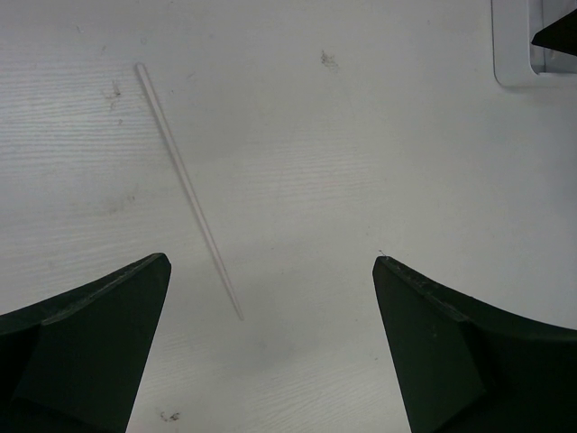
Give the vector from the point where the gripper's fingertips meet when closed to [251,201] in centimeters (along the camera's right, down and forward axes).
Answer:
(-2.4, -3.6, 16.9)

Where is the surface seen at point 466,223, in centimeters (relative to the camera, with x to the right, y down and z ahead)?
(21.9, 0.1, 42.2)

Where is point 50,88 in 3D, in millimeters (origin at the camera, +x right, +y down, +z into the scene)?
(-171, -98, 255)

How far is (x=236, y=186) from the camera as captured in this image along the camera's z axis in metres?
0.312

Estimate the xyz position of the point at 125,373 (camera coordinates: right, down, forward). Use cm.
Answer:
(-5.0, 4.8, 11.1)

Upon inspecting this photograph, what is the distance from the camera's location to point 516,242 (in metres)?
0.459

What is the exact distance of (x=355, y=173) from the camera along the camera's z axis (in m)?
0.358

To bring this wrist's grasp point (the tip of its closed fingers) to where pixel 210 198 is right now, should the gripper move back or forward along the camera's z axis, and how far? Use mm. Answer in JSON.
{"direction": "forward", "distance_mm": 155}

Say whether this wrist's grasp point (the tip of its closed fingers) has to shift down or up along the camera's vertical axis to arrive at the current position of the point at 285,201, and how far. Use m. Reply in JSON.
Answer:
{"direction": "up", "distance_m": 0.036}

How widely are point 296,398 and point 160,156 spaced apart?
0.859 ft

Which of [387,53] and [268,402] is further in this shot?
[387,53]

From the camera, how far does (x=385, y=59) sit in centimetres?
36.4

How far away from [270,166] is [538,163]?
38.3 centimetres

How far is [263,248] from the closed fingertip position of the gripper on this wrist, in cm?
17.7

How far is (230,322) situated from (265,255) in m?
0.068

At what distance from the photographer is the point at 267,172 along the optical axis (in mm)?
322

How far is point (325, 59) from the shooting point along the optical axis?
33.8cm

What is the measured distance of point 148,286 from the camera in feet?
0.424

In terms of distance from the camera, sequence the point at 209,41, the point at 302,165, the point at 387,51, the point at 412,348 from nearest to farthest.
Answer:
the point at 412,348 → the point at 209,41 → the point at 302,165 → the point at 387,51

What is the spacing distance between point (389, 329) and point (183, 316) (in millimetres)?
214

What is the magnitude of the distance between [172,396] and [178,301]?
83 mm

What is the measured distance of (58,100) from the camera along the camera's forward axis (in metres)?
0.257

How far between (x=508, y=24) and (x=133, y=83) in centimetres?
41.8

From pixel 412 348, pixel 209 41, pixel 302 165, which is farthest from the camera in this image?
pixel 302 165

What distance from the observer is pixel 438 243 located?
1.336 feet

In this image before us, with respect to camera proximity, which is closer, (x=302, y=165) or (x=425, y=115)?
(x=302, y=165)

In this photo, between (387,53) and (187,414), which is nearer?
(187,414)
